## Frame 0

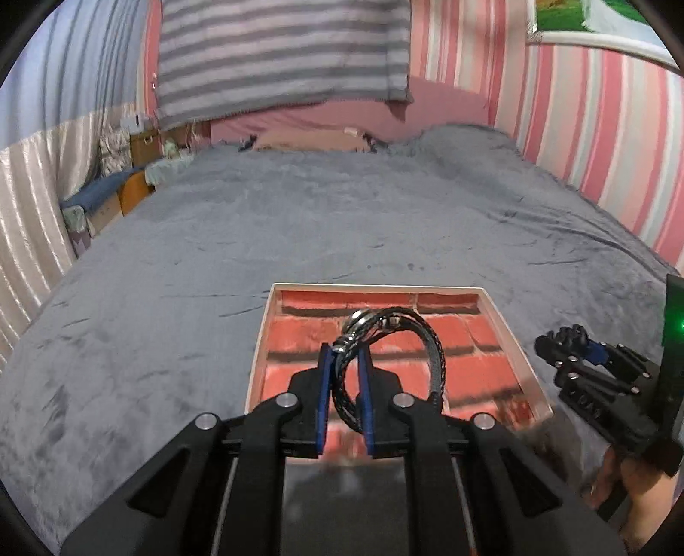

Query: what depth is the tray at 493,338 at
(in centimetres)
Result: about 34.4 centimeters
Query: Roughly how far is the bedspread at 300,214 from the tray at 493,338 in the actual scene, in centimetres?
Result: about 50.6 centimeters
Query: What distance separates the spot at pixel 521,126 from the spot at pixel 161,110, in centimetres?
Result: about 245.2 centimeters
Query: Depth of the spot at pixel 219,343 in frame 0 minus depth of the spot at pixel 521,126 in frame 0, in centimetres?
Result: about -91.6 centimeters
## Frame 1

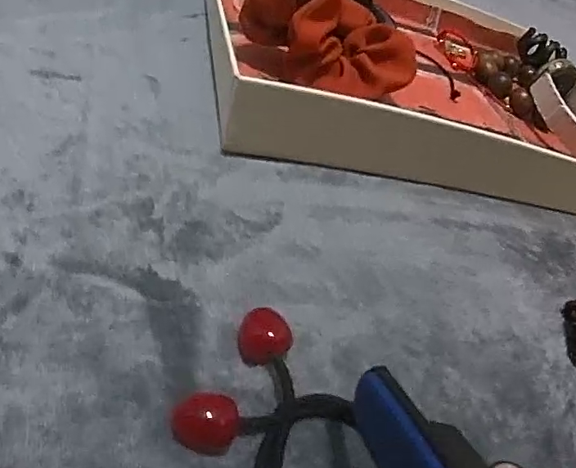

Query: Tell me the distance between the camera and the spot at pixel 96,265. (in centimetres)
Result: about 14.9 centimeters
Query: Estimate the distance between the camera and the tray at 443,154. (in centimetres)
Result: about 21.9 centimeters
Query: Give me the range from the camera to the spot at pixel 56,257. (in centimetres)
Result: about 14.6 centimeters
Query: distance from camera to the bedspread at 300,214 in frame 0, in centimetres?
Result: about 63.6 centimeters
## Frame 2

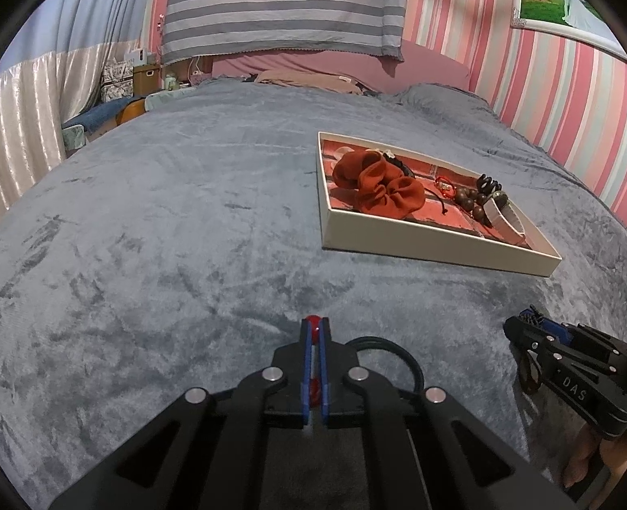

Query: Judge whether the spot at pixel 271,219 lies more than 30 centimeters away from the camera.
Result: no
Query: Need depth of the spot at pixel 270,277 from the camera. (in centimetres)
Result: about 16.8 centimeters
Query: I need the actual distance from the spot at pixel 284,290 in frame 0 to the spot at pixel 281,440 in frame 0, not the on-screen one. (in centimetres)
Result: about 31.8 centimeters
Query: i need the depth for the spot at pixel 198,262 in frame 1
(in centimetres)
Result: about 16.2 centimeters
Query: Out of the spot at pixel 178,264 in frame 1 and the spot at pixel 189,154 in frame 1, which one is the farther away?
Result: the spot at pixel 189,154 in frame 1
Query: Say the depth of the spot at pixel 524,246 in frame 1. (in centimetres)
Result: about 22.3 centimeters
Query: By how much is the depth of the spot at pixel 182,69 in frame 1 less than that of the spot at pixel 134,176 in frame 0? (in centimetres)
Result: 101.4 centimeters
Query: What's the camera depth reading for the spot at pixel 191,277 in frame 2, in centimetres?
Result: about 15.6 centimeters
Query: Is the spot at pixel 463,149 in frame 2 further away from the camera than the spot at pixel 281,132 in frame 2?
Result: yes
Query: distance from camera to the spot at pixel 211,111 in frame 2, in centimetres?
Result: about 54.9 centimeters
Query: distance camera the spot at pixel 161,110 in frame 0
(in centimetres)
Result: about 125.0 centimeters
